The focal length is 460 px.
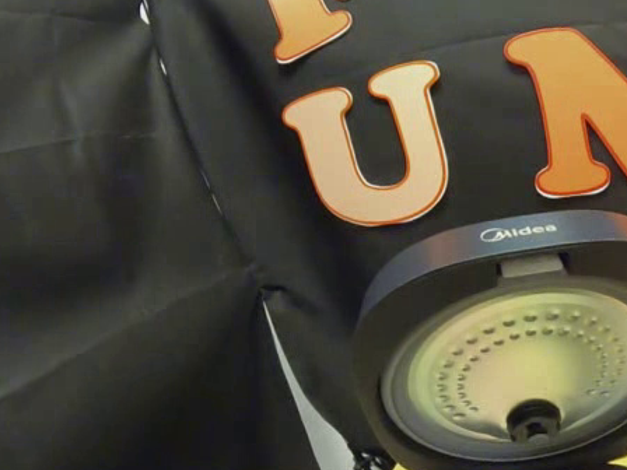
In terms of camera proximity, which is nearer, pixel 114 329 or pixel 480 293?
pixel 480 293

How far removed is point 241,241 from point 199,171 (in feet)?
0.73

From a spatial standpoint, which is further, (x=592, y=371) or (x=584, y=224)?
(x=592, y=371)

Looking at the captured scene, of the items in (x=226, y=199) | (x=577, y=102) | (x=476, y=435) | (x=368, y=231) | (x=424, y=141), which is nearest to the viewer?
(x=476, y=435)

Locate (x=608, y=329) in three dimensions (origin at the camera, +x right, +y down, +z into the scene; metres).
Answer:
(0.179, 0.061, 0.225)

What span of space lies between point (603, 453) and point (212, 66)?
44.37 inches

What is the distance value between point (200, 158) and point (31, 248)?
1.720 ft

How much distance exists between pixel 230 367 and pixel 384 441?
68.0 cm

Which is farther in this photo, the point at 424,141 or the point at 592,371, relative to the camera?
the point at 424,141

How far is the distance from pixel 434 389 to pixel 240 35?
3.213 feet

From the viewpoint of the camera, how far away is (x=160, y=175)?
37.41 inches

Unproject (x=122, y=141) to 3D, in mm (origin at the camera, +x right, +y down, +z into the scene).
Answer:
(-411, -235, 887)

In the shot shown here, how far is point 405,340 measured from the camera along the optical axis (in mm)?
257

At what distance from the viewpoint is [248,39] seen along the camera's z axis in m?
0.95

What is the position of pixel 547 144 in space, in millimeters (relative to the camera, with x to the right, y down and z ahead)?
(361, -176, 632)

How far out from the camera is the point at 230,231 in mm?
1084

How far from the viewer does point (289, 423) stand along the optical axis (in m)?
1.06

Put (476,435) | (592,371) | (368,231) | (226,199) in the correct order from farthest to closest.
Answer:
(226,199) → (368,231) → (476,435) → (592,371)

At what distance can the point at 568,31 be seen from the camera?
564 millimetres

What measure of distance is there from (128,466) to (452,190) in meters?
0.78

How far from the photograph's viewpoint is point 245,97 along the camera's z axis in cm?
101.2

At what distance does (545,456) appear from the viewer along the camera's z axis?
11.13 inches

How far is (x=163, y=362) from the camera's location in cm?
77.2
